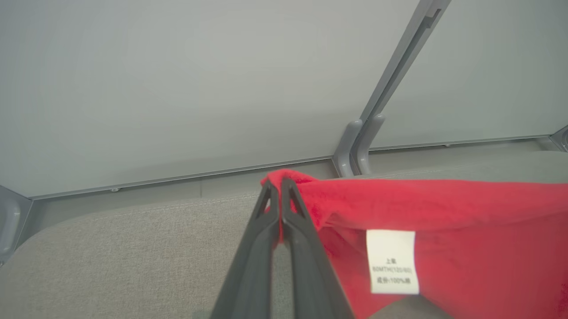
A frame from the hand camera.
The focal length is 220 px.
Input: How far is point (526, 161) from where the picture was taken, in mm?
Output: 411
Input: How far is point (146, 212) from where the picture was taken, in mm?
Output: 288
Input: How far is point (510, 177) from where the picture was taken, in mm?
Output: 380
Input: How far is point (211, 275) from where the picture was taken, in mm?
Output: 243
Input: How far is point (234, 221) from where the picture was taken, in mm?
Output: 287
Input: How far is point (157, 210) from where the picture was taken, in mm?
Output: 291
